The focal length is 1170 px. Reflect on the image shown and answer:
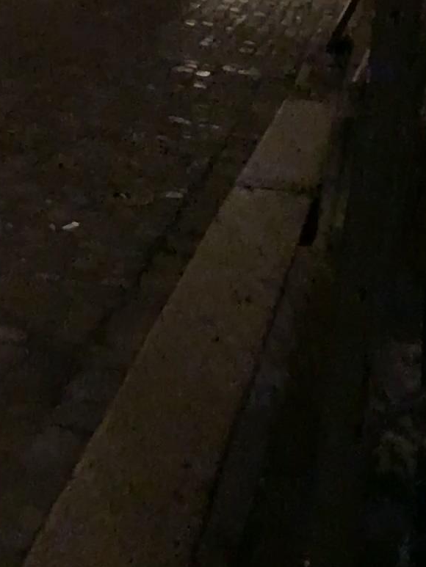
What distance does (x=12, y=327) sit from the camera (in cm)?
303

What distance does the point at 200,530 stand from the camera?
2.17 metres

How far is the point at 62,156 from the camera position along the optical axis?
14.6ft

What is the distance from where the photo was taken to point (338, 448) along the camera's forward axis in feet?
4.27

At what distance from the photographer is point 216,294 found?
3234 mm

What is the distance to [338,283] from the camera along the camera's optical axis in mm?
1268

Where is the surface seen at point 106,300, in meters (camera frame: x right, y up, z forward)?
(-0.30, -0.05, 3.30)

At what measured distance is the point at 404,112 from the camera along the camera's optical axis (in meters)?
1.21

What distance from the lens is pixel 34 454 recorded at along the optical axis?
8.07ft

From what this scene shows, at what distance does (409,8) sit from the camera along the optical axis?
3.77 ft
